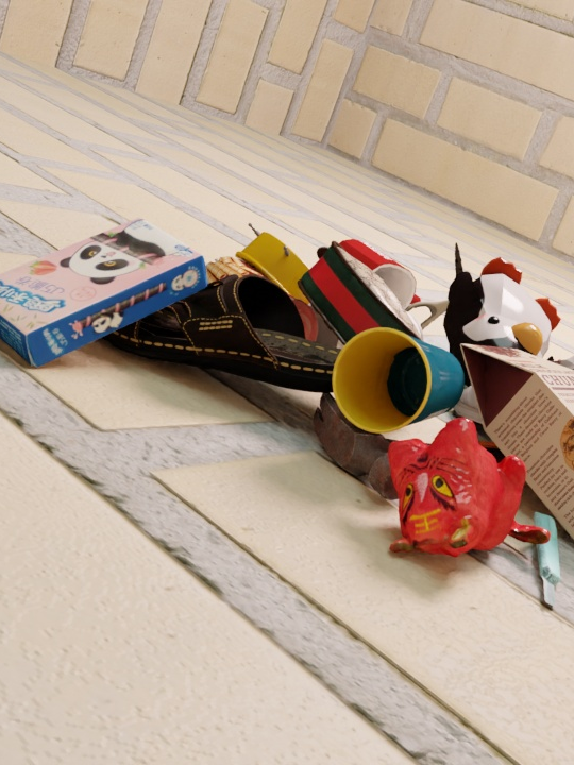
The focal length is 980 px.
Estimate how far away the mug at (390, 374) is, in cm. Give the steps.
Edge pixels: (331, 380), (466, 380)
True size across the line of sight ~ 10.7 cm
Size in pixels = 466 - 331 = 135 px
Distance from the camera = focal length * true size / size in pixels = 980 * 10.7 / 135 = 77.7 cm
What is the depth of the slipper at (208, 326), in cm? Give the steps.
Edge pixels: (105, 339), (331, 387)
True size across the line of sight ~ 19.3 cm
Size in pixels = sqrt((331 - 105)**2 + (387 - 339)**2) = 231 px
Distance from the camera = focal length * true size / size in pixels = 980 * 19.3 / 231 = 81.9 cm
